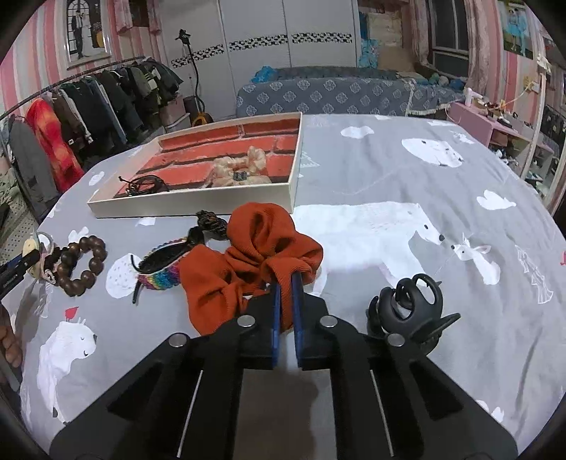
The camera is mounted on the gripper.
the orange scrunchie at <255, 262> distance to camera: 13.0 cm
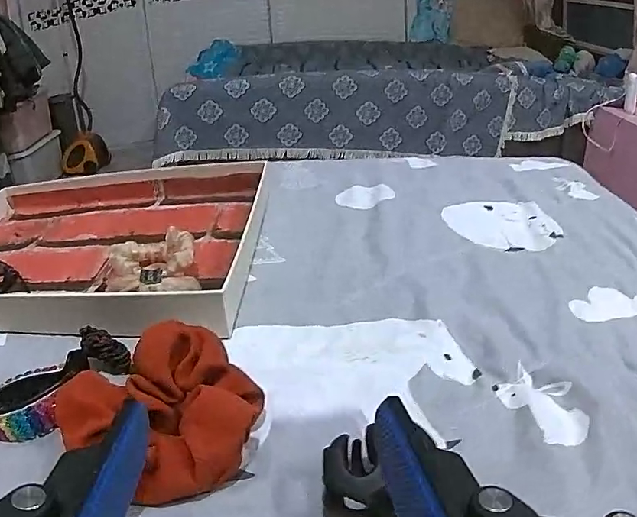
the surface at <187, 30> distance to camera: 311.8 cm
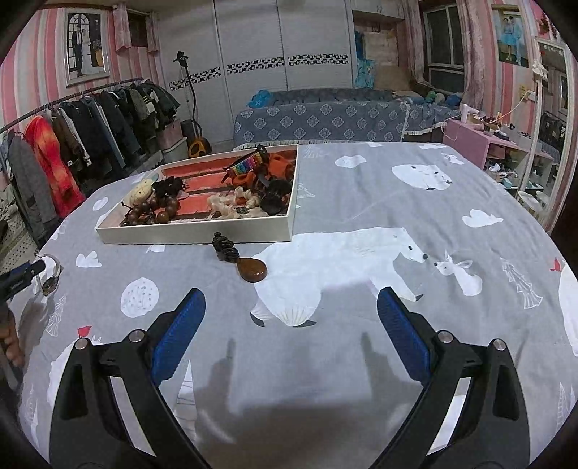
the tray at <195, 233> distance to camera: 24.8 cm
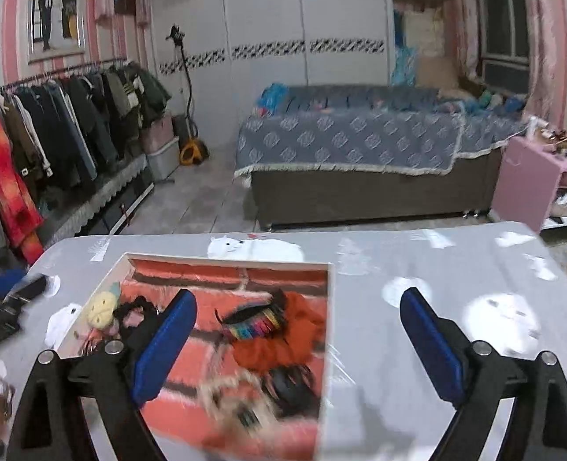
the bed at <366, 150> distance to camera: 136.2 cm
